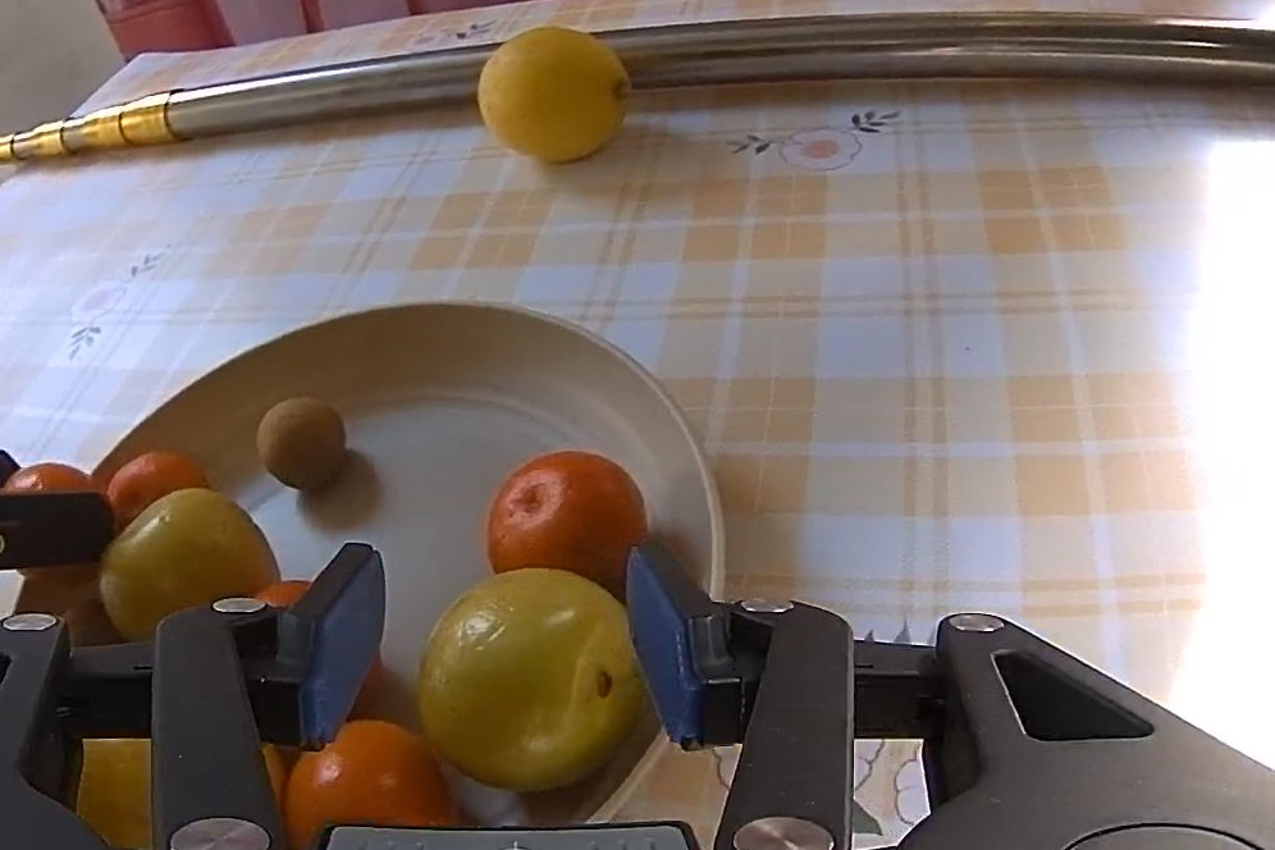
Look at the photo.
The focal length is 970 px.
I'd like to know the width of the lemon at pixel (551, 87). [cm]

6 cm

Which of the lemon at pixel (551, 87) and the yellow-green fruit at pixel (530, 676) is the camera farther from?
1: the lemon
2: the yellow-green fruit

1

